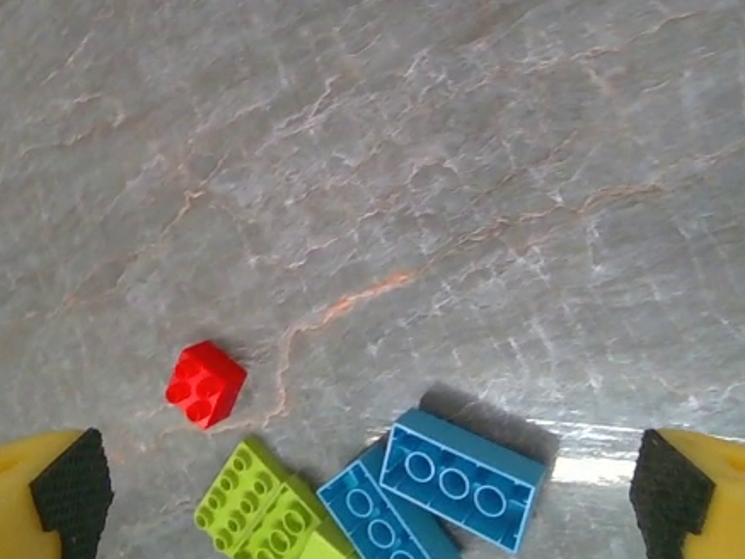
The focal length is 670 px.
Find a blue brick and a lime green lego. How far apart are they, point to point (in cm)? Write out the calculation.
Blue brick: pixel (399, 539), depth ~ 29.7 cm
Lime green lego: pixel (251, 478), depth ~ 34.7 cm
Difference in the image plane ~ 7.5 cm
Depth difference = 34.7 - 29.7 = 5.0 cm
Distance = sqrt(difference in the image plane**2 + depth difference**2) = sqrt(7.5**2 + 5.0**2) = 9.0 cm
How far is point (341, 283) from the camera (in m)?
0.320
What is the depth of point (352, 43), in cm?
30.5
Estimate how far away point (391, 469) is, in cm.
29.4
